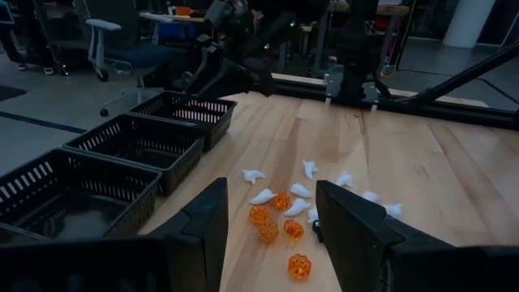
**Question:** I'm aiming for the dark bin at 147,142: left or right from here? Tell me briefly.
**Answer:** To grasp the dark bin at 147,142, the jaws have to slide left.

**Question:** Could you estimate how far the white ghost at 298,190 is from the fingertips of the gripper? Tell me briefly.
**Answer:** The gap from the gripper tips to the white ghost at 298,190 is around 246 mm.

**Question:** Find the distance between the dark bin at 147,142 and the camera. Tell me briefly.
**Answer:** The range from the camera to the dark bin at 147,142 is 425 mm.

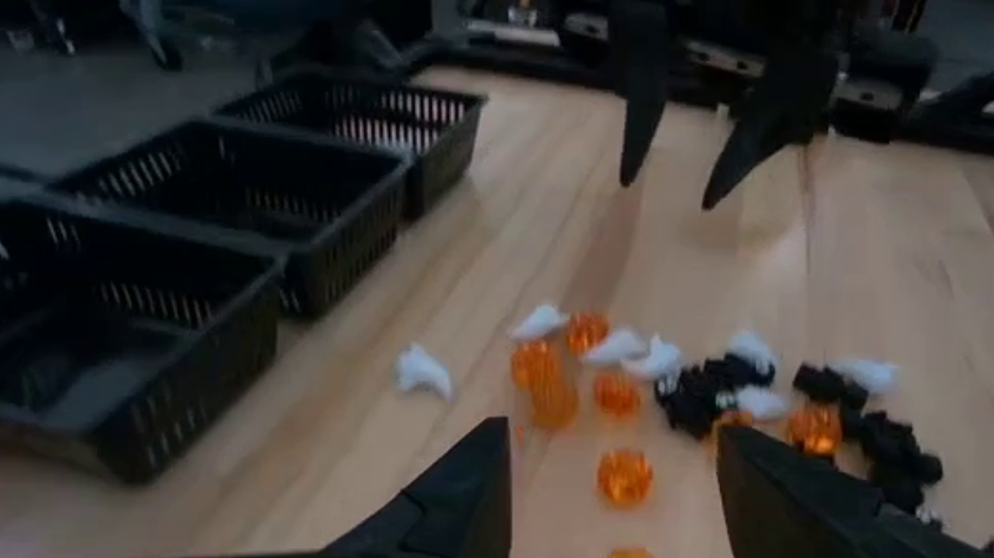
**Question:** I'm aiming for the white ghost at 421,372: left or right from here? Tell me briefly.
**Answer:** To grasp the white ghost at 421,372, the jaws have to slide left.

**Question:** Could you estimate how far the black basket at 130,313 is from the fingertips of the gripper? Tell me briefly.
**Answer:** The gap from the gripper tips to the black basket at 130,313 is around 317 mm.

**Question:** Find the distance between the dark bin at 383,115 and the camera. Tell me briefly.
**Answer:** The range from the camera to the dark bin at 383,115 is 457 mm.

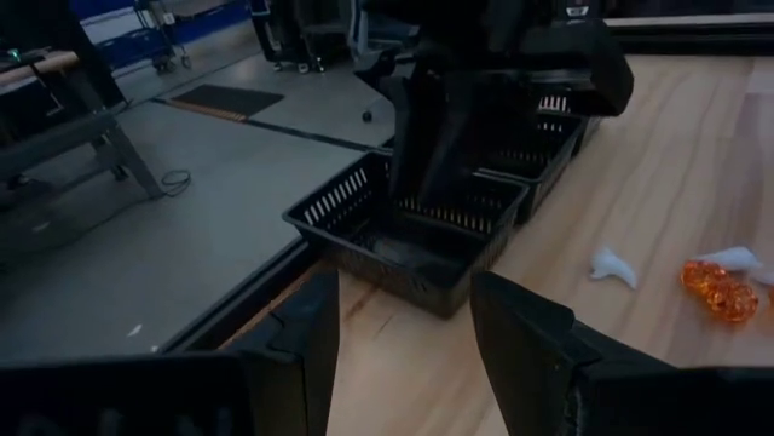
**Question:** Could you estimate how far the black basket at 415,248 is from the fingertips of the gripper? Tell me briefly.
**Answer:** The gap from the gripper tips to the black basket at 415,248 is around 214 mm.

